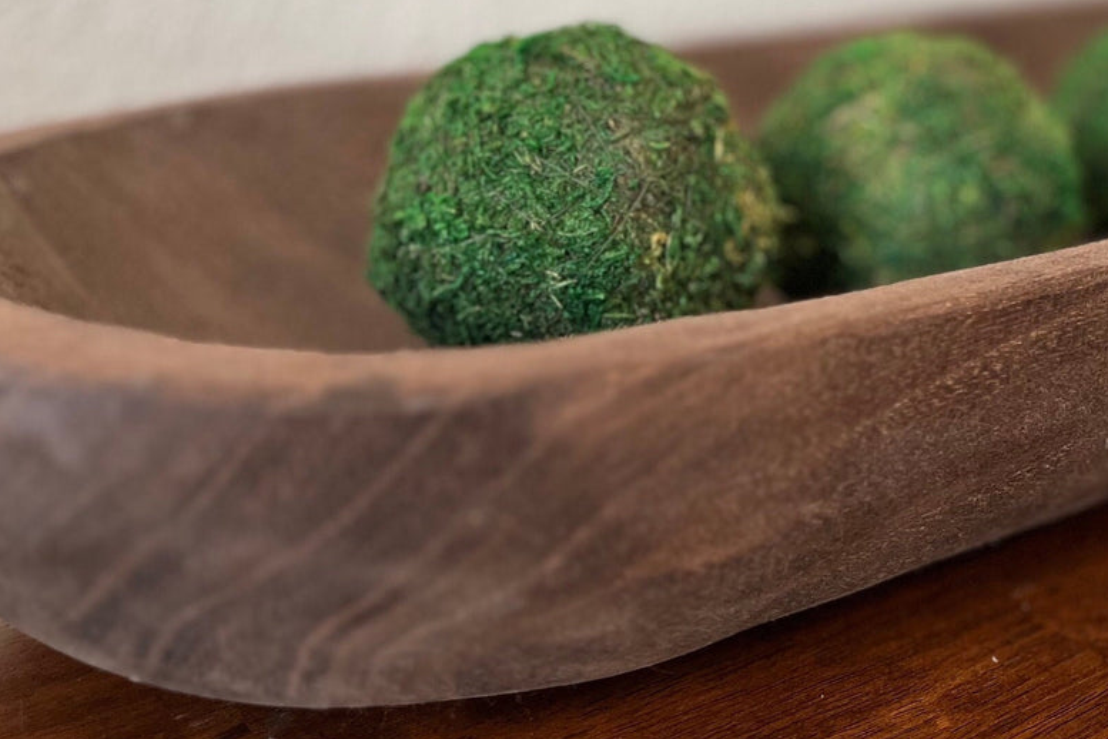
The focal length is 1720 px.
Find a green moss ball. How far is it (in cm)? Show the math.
Location: (566, 193)
Edge pixels: (377, 214), (769, 173)
Span in the image = sqrt((769 - 377)^2 + (214 - 173)^2) = 394 px
Actual span ≈ 8.5 cm
Distance = focal length * actual span / span in the image = 1720 * 8.5 / 394 = 37.1 cm
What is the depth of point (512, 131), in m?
0.37
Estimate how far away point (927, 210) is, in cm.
41.4
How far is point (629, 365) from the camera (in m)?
0.29
